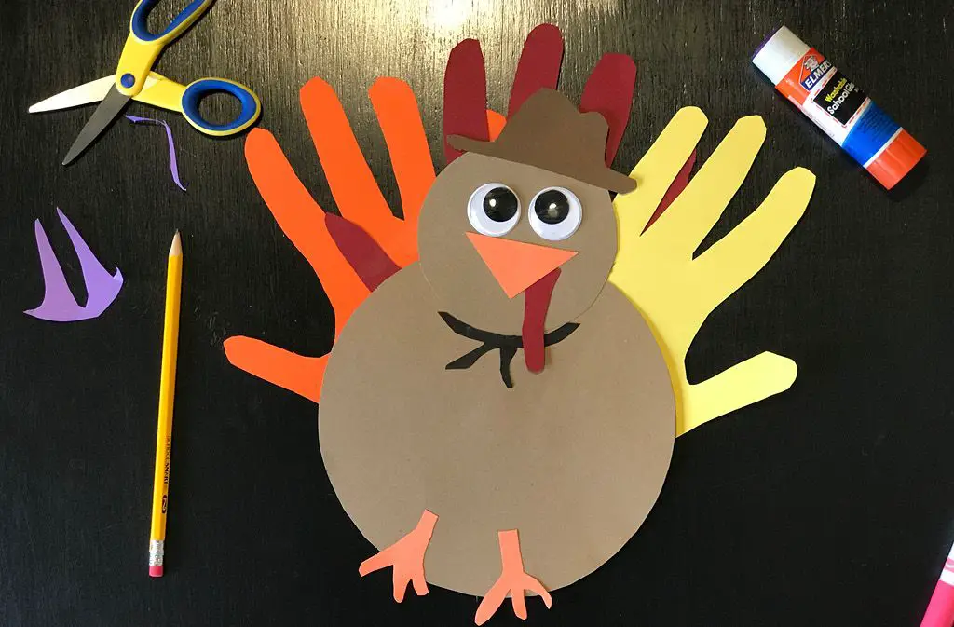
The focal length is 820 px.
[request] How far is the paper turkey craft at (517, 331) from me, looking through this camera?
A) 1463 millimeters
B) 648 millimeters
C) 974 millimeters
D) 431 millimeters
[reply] D
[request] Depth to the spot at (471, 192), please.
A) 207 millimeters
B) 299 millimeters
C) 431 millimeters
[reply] C
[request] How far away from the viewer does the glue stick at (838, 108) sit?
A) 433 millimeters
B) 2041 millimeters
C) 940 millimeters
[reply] A
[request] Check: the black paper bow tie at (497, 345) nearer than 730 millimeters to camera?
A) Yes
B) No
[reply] A
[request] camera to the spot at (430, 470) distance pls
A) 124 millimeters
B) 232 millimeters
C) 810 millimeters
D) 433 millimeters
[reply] D
